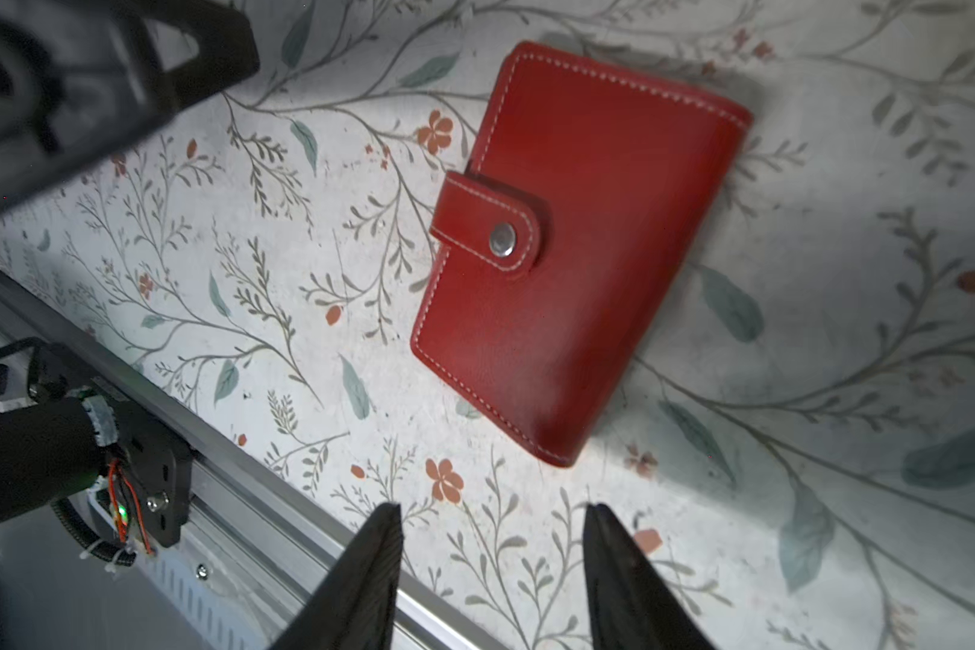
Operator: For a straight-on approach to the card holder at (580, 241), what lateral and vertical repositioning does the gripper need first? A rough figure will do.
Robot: Right by 22 mm / up by 51 mm.
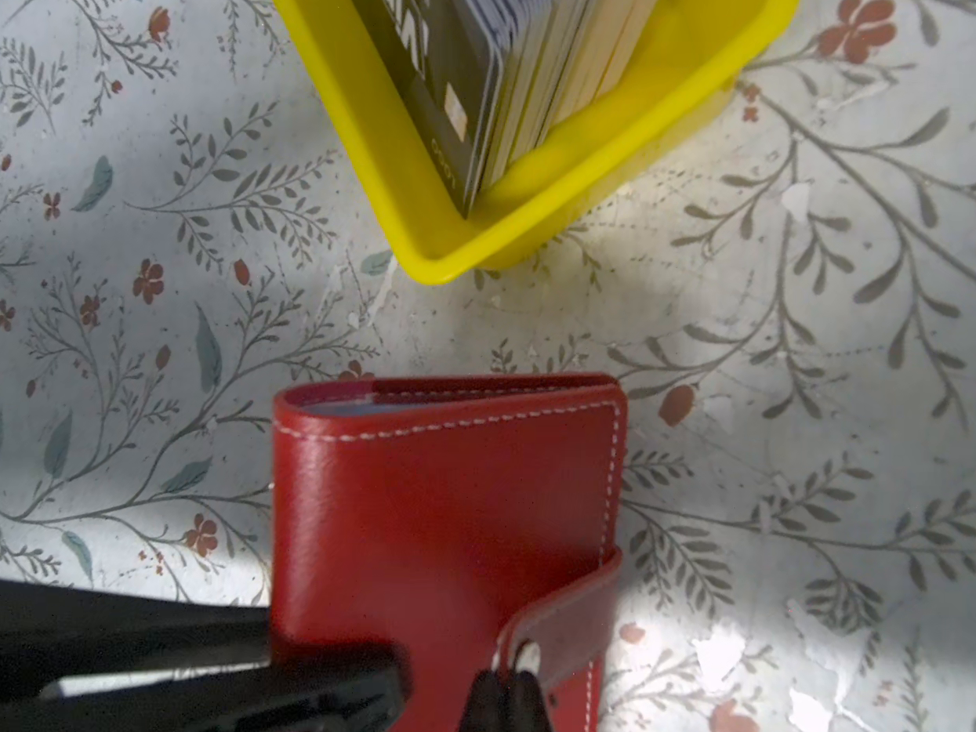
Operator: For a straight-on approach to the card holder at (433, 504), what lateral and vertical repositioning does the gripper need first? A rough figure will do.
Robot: Left by 15 mm / up by 30 mm.
